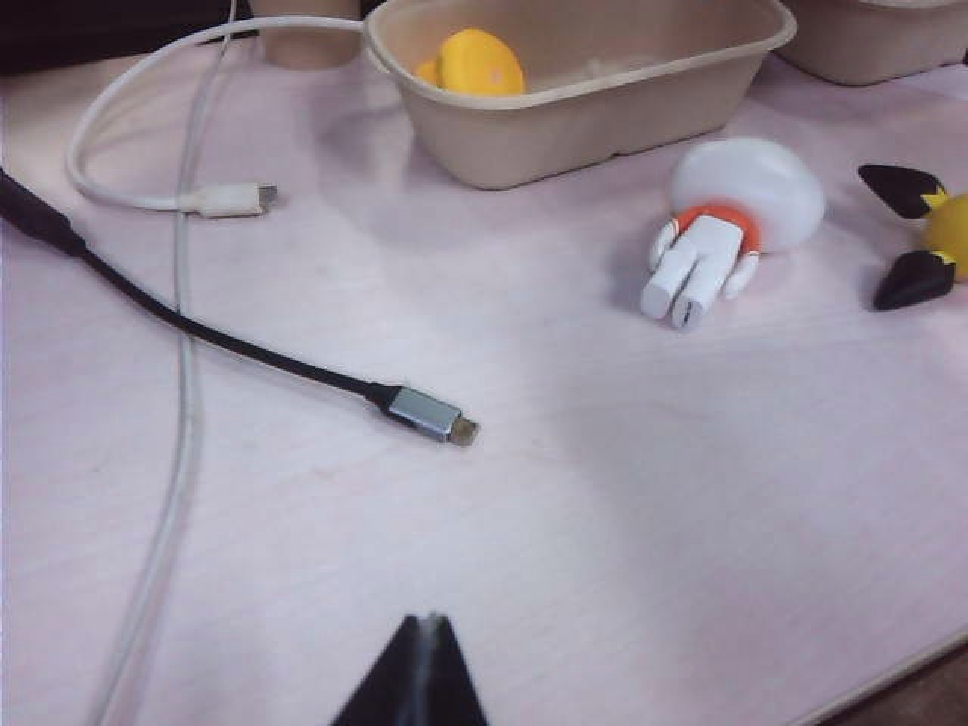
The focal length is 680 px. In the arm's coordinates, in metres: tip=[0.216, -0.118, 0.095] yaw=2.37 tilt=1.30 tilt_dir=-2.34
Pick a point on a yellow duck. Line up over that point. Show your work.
Yellow duck: at (923, 276)
Where the gripper would land: below the picture
Gap right in the picture ≈ 0.158 m
Gap up in the picture ≈ 0.158 m
Picture right, in the arm's axes = (cos(yaw), sin(yaw)) = (cos(2.37), sin(2.37)) = (-0.717, 0.697)
Picture up, in the arm's axes = (-sin(yaw), cos(yaw)) = (-0.697, -0.717)
Move = gap right × picture right + gap up × picture up = 0.158 × (-0.717, 0.697) + 0.158 × (-0.697, -0.717) = (-0.223, -0.003) m
Goal = tip + move = (0.216, -0.118) + (-0.223, -0.003) = (-0.007, -0.121) m
Length of the move = √((-0.223)² + (-0.003)²) = 0.223 m
Lined up to begin with (within 0.02 m)? 0.223 ≥ 0.02, so no
